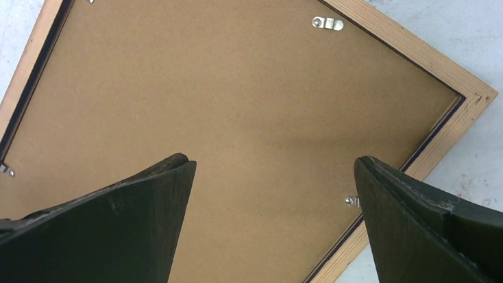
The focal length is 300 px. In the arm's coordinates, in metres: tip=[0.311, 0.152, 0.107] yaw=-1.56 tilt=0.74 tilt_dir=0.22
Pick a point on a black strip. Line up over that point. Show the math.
Black strip: at (44, 54)
Where the gripper would land: (296, 127)
Gap right in the image ≈ -0.228 m
Gap up in the image ≈ 0.059 m
Image right, in the arm's axes = (cos(yaw), sin(yaw)) = (cos(-1.56), sin(-1.56)) = (0.011, -1.000)
Image up, in the arm's axes = (-sin(yaw), cos(yaw)) = (1.000, 0.011)
Move = gap right * image right + gap up * image up = -0.228 * (0.011, -1.000) + 0.059 * (1.000, 0.011) = (0.056, 0.229) m
Target = tip + move = (0.311, 0.152) + (0.056, 0.229) = (0.367, 0.381) m
Length of the move = sqrt(0.056^2 + 0.229^2) = 0.236 m
Lined up before moving (within 0.02 m)? 0.236 >= 0.02, so no
